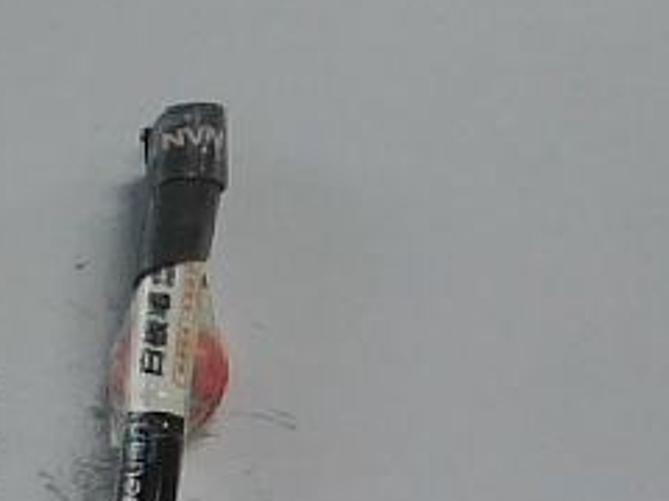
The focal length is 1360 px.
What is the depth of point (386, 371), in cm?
35.1
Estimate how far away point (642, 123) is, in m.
0.366
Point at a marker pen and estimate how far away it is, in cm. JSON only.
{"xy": [185, 140], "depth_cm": 31.3}
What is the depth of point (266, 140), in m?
0.366
